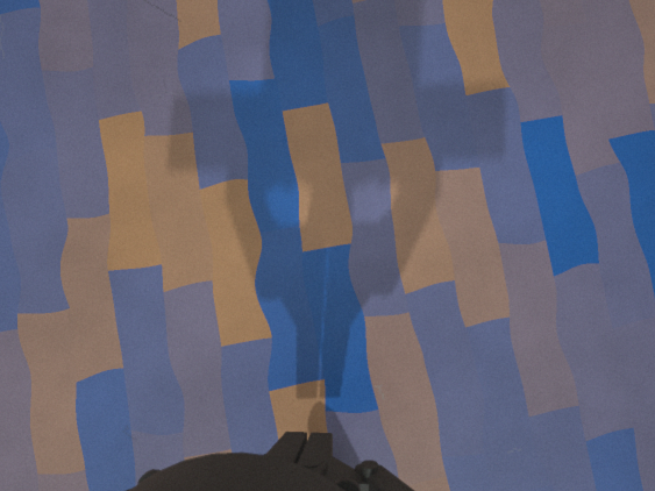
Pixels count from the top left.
Please tell me if, in the camera image, the end effector must shift up or down to be aimed at point column 425, row 105. Answer: Looks like up.
What is the vertical displacement of point column 298, row 344 from the gripper axis in the gripper frame, in m? Answer: You need 0.032 m up.
Exercise: find the lateral displacement from the fingertips to point column 298, row 344. [m] Answer: That's 0.007 m to the left.
Lateral shift needed to align the end effector with point column 425, row 105, in m? Answer: It's 0.041 m to the right.
Please estimate how far point column 425, row 105 lies ahead of the gripper tips along its pointing axis. [m] Answer: Point column 425, row 105 is 0.026 m ahead.
